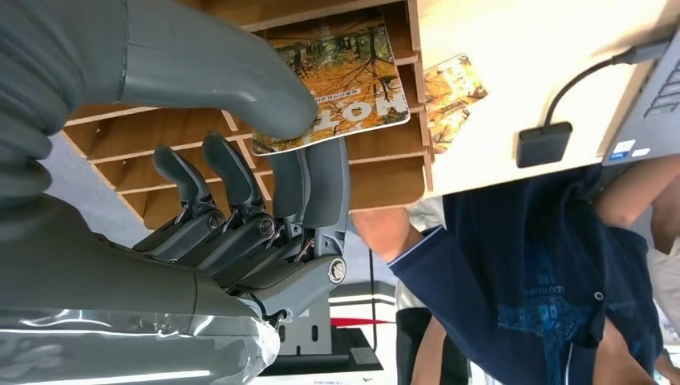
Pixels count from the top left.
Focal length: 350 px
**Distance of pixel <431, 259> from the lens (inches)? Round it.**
18 in

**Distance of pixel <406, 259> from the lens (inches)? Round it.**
18 in

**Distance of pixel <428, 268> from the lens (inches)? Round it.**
18 in

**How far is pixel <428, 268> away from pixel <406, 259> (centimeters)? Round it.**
3 cm

